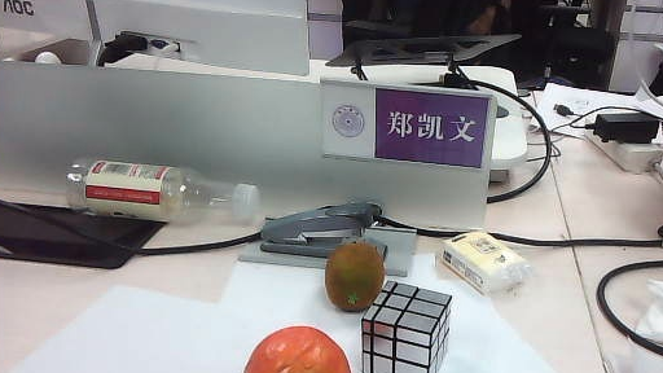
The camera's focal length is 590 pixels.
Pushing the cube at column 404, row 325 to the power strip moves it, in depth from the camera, farther
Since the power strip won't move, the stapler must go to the right in the image to meet it.
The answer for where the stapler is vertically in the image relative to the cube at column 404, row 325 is up.
